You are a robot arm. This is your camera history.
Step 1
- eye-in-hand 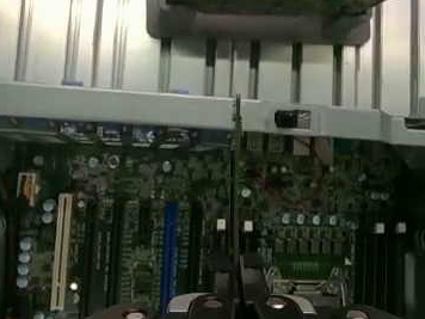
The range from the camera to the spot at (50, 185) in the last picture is 36.8 cm.
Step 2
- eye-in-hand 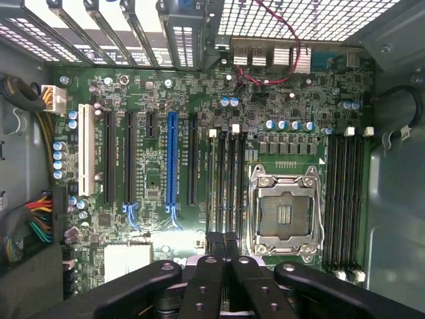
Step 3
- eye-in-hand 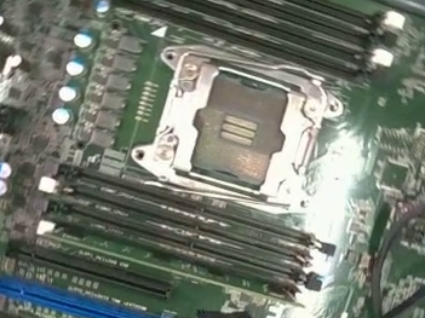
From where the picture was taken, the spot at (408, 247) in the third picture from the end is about 41.2 cm away.
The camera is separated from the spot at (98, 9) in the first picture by 39.5 cm.
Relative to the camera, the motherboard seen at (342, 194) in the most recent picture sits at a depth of 26.6 cm.
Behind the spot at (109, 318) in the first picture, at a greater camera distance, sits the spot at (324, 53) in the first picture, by 32.8 cm.
